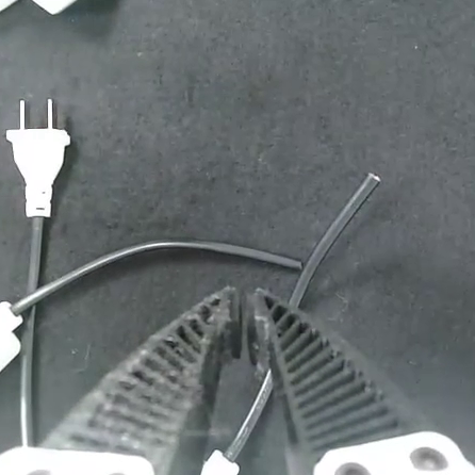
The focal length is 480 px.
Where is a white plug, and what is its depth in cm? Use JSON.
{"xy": [38, 147], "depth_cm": 21.4}
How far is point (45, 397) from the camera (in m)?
0.202
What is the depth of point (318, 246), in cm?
21.0
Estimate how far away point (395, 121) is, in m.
0.220
